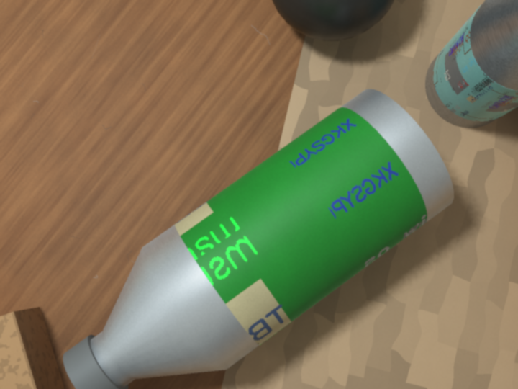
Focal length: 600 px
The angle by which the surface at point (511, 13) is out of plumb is 24 degrees.
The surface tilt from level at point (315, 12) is 64 degrees.
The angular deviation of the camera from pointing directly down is 7 degrees.
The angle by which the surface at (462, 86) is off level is 90 degrees.
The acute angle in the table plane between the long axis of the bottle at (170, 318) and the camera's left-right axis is 36 degrees.
